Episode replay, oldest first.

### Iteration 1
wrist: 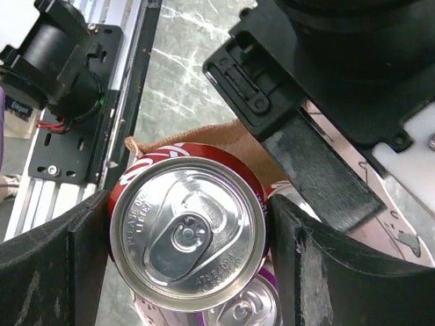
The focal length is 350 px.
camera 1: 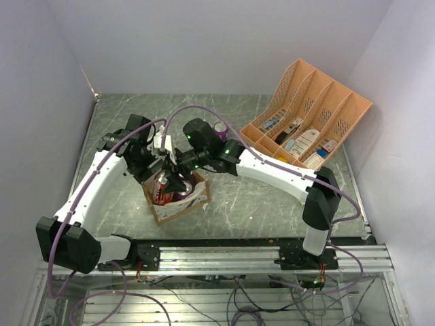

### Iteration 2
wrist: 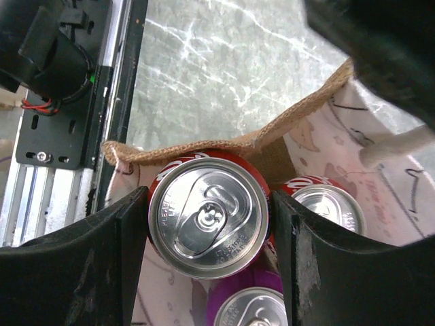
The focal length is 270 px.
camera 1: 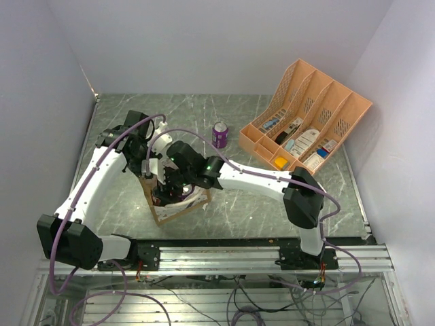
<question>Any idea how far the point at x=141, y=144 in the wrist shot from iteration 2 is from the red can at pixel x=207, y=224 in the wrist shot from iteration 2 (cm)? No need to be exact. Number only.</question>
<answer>19</answer>
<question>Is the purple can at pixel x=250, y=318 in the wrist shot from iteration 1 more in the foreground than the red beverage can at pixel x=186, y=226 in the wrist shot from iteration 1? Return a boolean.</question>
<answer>False</answer>
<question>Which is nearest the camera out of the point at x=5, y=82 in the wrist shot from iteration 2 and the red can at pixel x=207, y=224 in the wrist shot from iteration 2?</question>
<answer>red can at pixel x=207, y=224 in the wrist shot from iteration 2</answer>
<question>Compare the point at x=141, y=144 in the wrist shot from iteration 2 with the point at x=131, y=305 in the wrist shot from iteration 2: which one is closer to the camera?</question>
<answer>point at x=131, y=305 in the wrist shot from iteration 2</answer>
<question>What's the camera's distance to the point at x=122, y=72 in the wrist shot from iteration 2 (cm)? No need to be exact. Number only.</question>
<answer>30</answer>
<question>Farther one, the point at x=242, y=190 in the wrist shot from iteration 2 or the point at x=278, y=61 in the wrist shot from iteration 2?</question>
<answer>point at x=278, y=61 in the wrist shot from iteration 2</answer>
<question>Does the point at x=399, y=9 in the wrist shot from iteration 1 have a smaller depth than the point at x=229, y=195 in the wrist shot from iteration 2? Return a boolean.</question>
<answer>True</answer>
